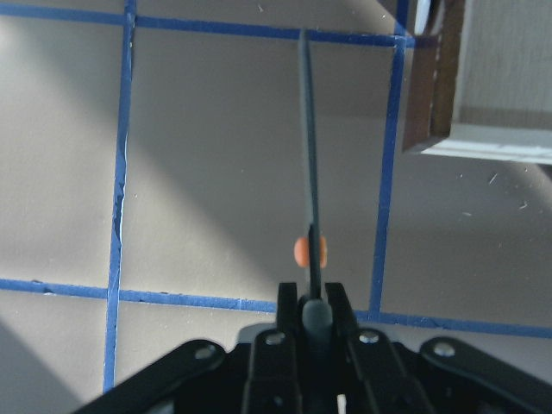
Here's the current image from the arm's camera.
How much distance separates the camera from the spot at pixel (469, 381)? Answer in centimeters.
Approx. 9 cm.
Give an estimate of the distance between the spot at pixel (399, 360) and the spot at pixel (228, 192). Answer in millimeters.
Approx. 275 mm.
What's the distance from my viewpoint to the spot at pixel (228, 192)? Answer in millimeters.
Approx. 356 mm.
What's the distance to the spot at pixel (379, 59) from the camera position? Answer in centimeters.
Approx. 35 cm.
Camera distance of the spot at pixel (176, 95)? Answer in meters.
Approx. 0.35 m.
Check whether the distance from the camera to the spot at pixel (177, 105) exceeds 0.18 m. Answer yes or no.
Yes.
